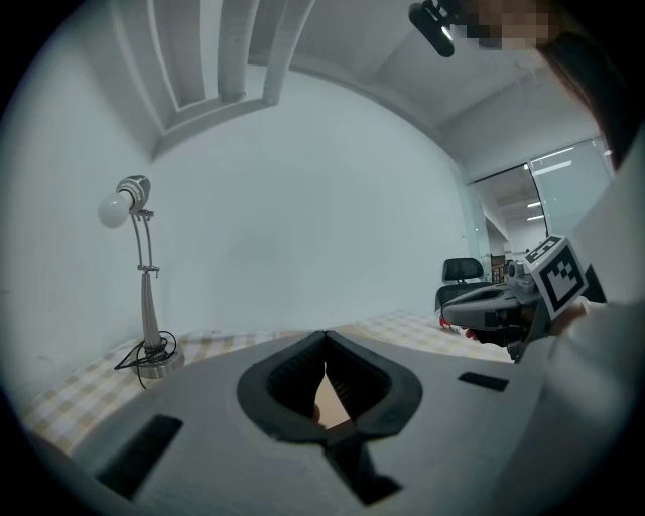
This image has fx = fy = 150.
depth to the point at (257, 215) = 0.537 m
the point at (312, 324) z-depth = 0.574 m
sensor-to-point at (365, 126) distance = 0.832 m
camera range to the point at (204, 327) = 0.427 m
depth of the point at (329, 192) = 0.660 m
